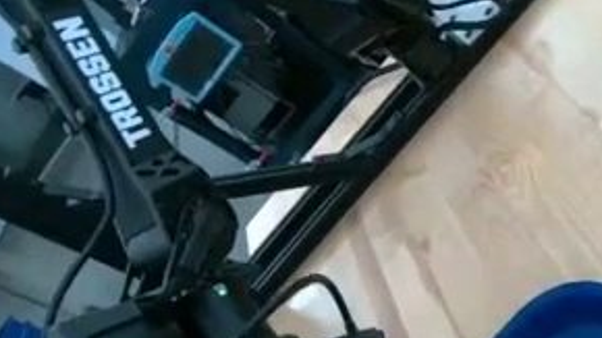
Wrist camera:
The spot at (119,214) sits 0.474 m from the camera.
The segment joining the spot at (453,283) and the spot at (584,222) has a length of 0.129 m.
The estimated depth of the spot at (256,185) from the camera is 0.723 m.
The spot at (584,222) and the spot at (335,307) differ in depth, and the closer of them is the spot at (584,222).
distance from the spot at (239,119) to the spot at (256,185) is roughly 2.267 m
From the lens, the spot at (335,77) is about 3.050 m away.
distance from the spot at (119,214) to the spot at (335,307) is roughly 0.272 m
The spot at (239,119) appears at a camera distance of 2.972 m.
